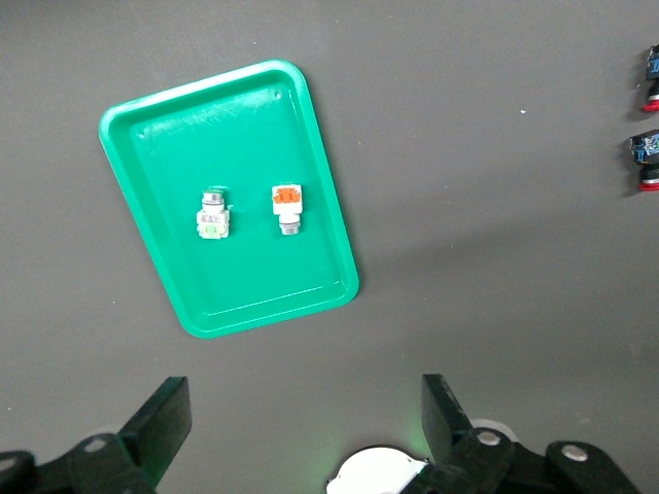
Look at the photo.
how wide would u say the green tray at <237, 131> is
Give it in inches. around 10.5 inches
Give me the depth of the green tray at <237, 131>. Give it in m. around 0.518 meters
